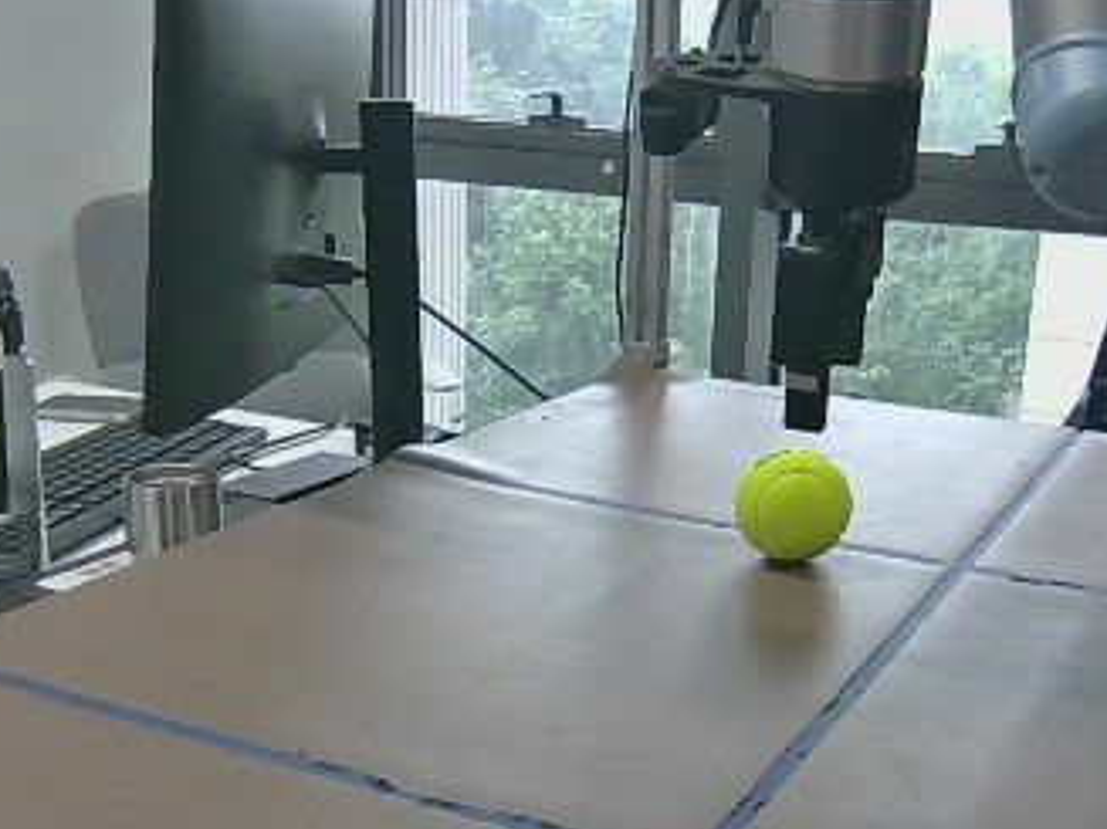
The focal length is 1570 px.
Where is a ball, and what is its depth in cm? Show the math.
Location: (797, 499)
Edges: (754, 464), (833, 543)
Apparent size = sqrt((833 - 754)**2 + (543 - 464)**2) = 112 px
True size ~ 6.4 cm
Depth = focal length * true size / apparent size = 1570 * 6.4 / 112 = 89.7 cm
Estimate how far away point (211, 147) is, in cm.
99.2
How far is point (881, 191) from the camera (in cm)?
72.5
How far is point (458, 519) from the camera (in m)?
0.976
